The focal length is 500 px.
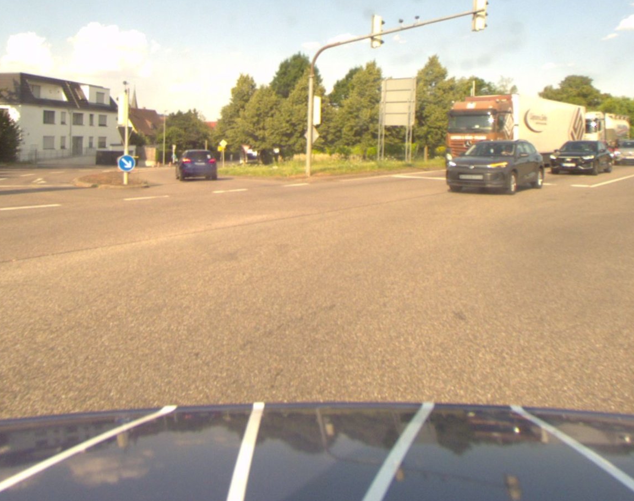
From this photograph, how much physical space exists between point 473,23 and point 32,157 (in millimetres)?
50093

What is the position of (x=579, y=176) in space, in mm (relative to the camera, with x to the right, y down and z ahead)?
(12106, -3619, 24762)

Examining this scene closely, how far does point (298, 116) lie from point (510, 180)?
31144 millimetres

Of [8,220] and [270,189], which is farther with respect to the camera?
[270,189]

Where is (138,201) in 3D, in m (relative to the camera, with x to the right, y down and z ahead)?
(-5.11, -1.39, 13.77)

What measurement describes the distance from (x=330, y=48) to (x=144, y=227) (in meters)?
12.4

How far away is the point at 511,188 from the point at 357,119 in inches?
1172

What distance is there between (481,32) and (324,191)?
7162 millimetres

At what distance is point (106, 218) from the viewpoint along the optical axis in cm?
1067

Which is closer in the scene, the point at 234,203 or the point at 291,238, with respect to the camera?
the point at 291,238

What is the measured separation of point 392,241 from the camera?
889 cm

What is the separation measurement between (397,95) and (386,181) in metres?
10.7

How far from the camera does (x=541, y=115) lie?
2809 cm

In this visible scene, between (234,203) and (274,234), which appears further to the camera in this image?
(234,203)

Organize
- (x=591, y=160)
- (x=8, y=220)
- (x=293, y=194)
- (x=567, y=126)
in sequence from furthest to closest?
(x=567, y=126) > (x=591, y=160) > (x=293, y=194) > (x=8, y=220)

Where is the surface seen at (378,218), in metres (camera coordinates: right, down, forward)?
(1.33, -0.79, 11.64)

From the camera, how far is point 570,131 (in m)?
32.9

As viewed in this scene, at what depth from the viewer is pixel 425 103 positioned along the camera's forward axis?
142 ft

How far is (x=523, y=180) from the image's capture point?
15814 mm

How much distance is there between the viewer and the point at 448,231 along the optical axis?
32.8ft

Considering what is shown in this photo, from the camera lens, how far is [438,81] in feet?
145

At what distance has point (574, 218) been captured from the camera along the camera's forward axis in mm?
11744

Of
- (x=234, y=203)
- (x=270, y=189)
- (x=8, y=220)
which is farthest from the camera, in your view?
(x=270, y=189)
